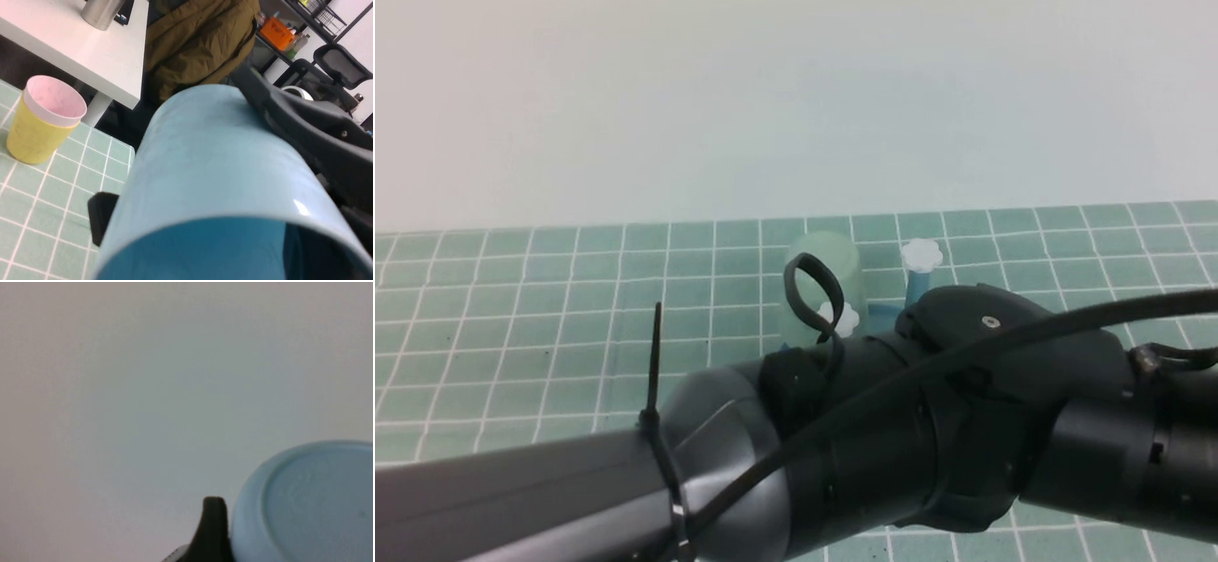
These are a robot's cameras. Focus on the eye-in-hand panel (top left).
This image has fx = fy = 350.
[INFO] the yellow cup at column 43, row 119 z distance from camera: 419 mm
[INFO] longest extent of the yellow cup at column 43, row 119: 117 mm
